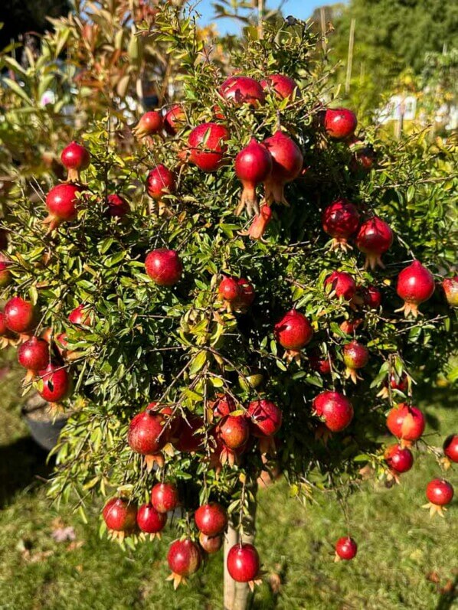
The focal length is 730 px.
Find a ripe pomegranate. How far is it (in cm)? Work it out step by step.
Location: (252, 174)
Edges: (248, 213), (256, 141)
Apparent size = √((256 − 248)² + (213 − 141)²) = 72 px
True size ≈ 6.8 cm
Distance from the camera = focal length × true size / apparent size = 730 × 6.8 / 72 = 68.9 cm
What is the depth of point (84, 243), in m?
0.847
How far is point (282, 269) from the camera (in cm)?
87.0
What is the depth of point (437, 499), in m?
0.999
